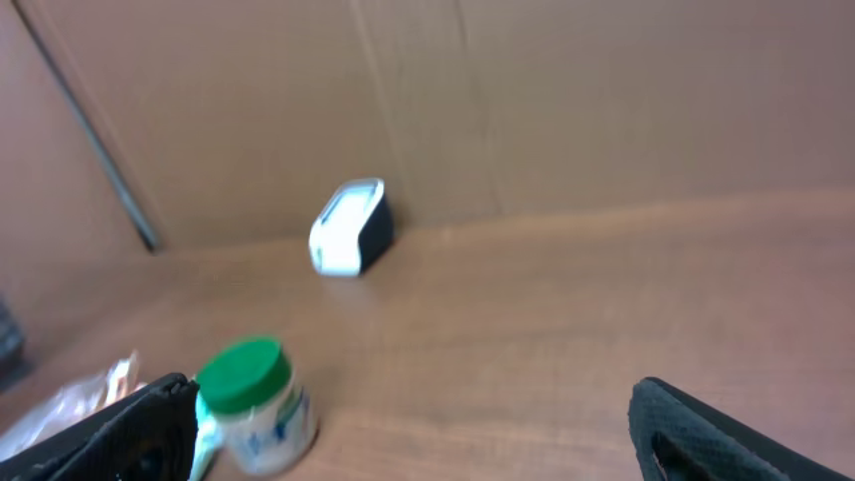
### how much further does the gripper need to advance to be level with the green lid
Round it. Reply in plain English.
It's 17 cm.

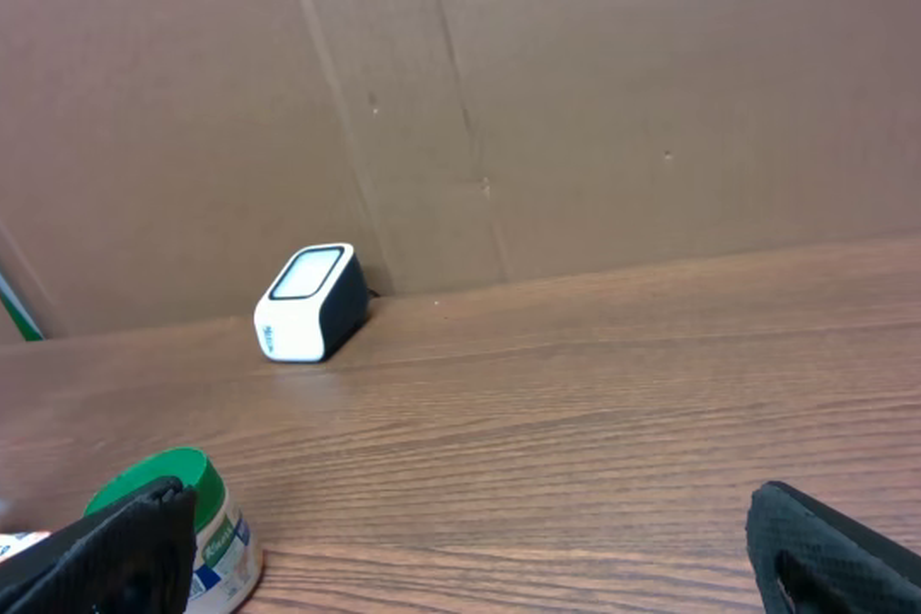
### how much further does the gripper need to advance to be level with the green lid
Round it. Reply in plain English.
It's 17 cm.

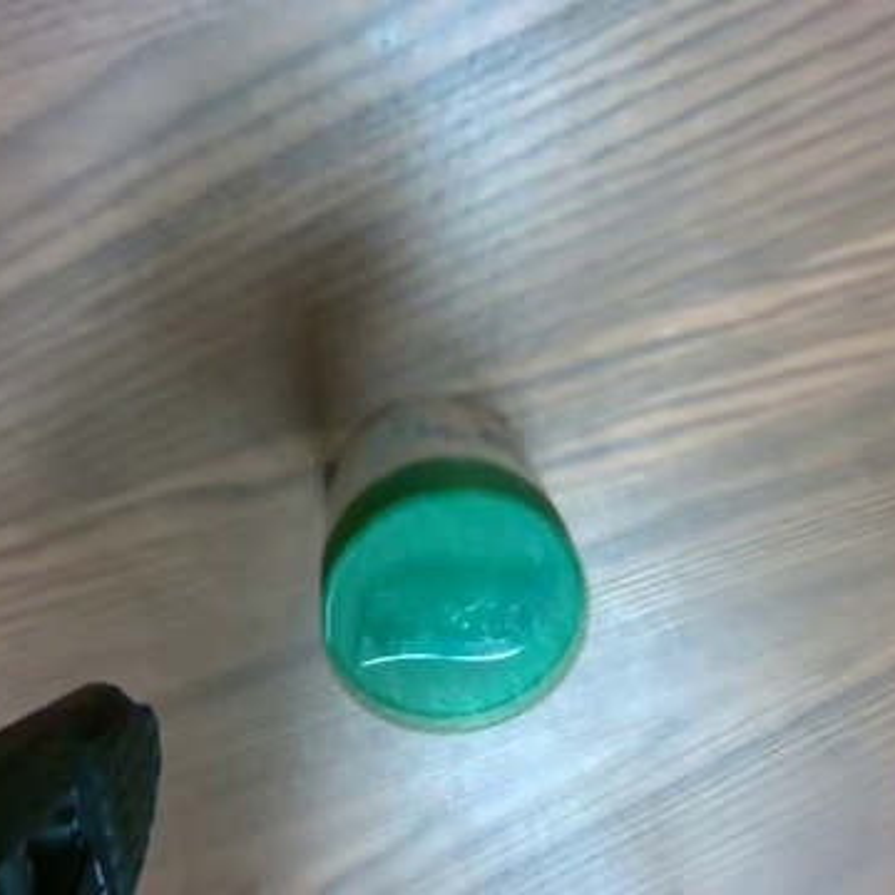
### how much further does the gripper need to advance to be level with the green lid
Round it. Reply in plain English.
It's 9 cm.

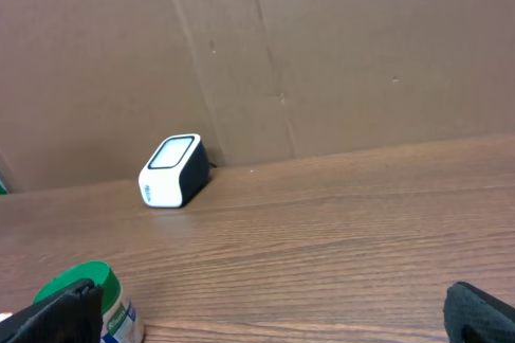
### how much further does the gripper need to advance to be level with the green lid
Round it. Reply in plain English.
It's 17 cm.

